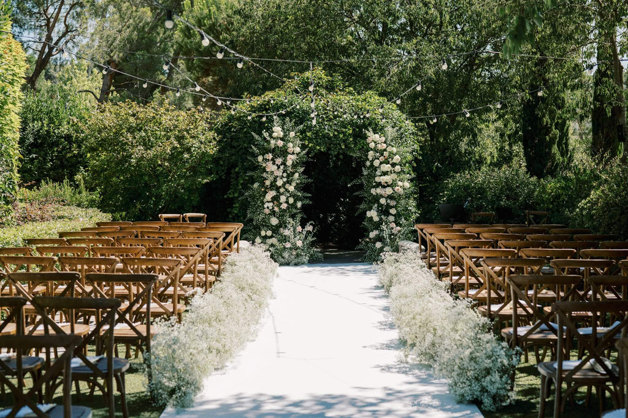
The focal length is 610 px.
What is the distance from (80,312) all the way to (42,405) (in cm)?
250

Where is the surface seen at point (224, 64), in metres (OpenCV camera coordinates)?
(-3.34, -5.39, 22.59)

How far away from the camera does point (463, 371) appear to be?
4574 mm

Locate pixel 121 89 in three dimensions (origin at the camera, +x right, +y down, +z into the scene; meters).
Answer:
(-8.27, -5.14, 26.08)

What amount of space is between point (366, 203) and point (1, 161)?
24.2 ft

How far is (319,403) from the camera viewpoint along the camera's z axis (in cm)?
448

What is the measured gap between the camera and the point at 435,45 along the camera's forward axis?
18.3 m

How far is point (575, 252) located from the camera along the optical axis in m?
6.21

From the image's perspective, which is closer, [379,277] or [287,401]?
[287,401]

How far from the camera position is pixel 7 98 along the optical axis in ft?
34.9

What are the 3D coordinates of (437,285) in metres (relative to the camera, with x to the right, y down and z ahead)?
(1.48, 0.91, 7.29)

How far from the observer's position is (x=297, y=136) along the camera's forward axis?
13695mm

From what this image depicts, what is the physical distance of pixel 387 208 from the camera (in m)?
13.5

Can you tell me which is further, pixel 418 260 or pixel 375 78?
pixel 375 78

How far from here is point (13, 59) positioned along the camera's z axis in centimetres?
1080

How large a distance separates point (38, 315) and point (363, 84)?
49.7ft

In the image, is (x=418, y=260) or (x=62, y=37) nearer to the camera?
(x=418, y=260)

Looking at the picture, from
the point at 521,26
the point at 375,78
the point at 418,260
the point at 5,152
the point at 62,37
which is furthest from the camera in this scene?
the point at 62,37

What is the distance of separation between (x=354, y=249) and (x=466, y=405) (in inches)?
493

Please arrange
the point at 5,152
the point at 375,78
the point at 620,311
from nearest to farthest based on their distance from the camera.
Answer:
the point at 620,311 → the point at 5,152 → the point at 375,78

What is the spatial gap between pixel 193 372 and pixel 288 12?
58.0ft

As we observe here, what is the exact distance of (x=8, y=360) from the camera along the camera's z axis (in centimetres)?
407

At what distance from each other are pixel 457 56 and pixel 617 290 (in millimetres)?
12540
